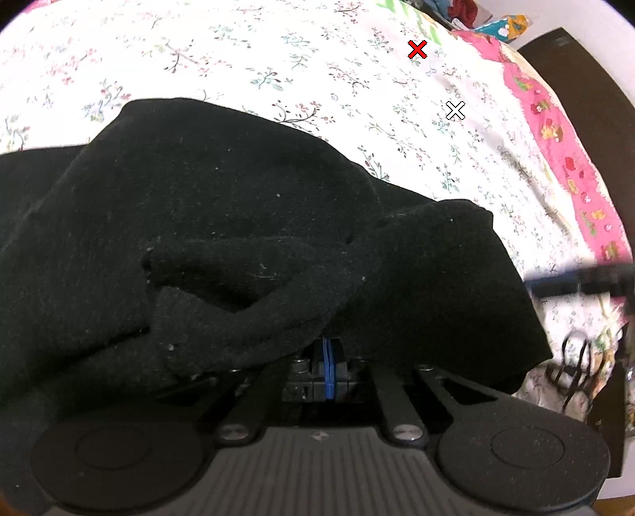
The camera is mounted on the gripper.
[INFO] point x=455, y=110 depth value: 38.6 centimeters.
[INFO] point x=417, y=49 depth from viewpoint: 37.7 centimeters.
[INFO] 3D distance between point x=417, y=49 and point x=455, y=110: 13.4 centimeters.
